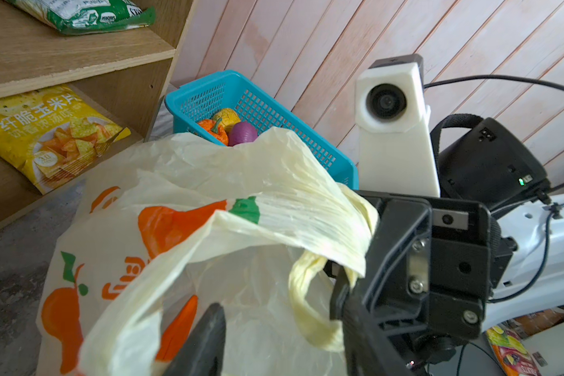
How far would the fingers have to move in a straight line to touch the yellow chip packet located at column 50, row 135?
14.3 in

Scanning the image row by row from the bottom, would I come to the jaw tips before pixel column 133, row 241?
yes

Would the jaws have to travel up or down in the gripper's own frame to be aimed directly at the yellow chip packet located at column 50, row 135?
down

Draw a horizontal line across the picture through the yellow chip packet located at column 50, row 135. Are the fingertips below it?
yes

